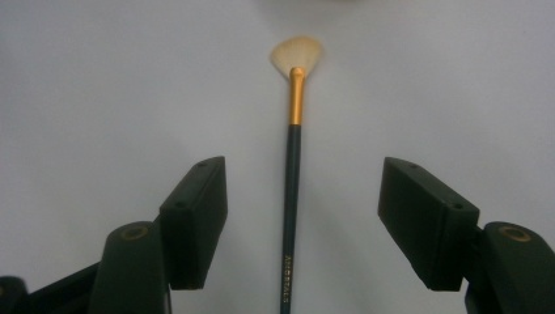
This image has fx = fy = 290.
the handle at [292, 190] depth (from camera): 16 centimeters.
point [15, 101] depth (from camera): 16 centimeters.
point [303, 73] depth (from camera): 17 centimeters.
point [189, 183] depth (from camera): 8 centimeters.
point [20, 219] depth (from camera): 15 centimeters.
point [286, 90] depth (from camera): 17 centimeters.
